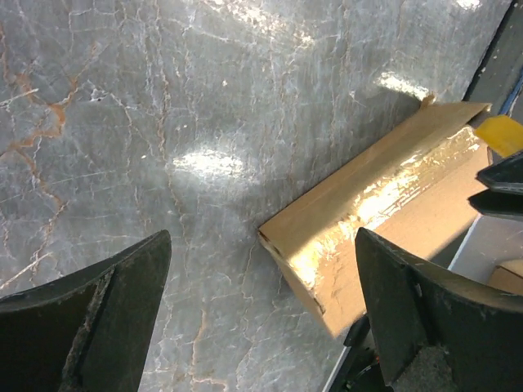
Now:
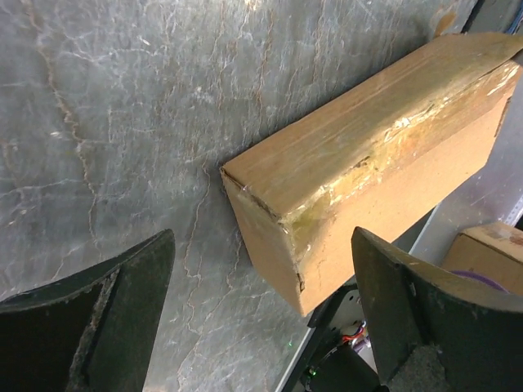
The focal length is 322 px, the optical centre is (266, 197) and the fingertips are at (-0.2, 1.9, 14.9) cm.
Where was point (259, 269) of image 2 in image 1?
[297, 294]
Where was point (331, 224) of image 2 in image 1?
[336, 262]
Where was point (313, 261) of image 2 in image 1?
[327, 290]
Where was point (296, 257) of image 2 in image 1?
[308, 286]
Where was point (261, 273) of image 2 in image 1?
[299, 298]
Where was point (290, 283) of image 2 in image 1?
[313, 306]
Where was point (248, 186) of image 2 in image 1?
[271, 240]
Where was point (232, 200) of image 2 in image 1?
[266, 248]
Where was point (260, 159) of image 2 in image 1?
[282, 221]
